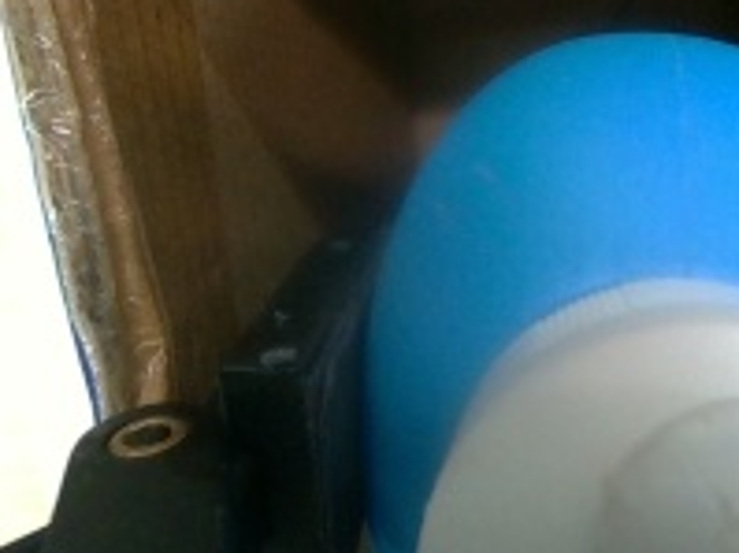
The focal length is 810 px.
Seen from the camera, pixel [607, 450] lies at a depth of 2.0 in.
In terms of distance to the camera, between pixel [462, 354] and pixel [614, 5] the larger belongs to pixel [614, 5].
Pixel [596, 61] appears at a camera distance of 2.7 in.
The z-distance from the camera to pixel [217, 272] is 3.4 in.
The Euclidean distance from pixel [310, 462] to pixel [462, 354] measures 0.6 in.
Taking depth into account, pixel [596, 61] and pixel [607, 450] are 1.4 in apart.
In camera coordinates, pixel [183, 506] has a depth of 2.6 in.
